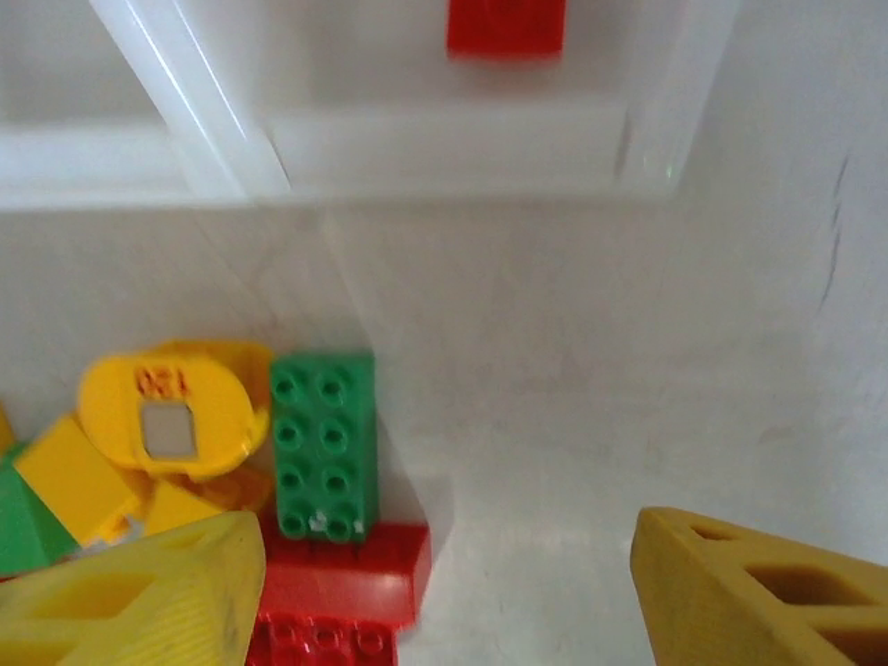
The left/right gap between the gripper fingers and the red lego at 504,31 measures 0.6 inches to the right.
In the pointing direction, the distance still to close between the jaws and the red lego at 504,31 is 4.0 inches.
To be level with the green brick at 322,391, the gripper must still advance 3.2 inches.
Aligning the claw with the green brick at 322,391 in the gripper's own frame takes 1.5 inches to the left and 0.8 inches down.
